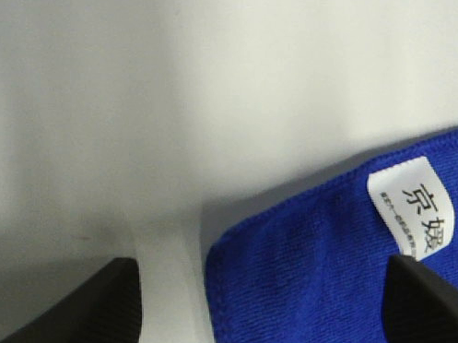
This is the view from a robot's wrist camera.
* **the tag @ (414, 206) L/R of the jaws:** right
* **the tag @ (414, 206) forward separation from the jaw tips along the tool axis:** 3.5 centimetres
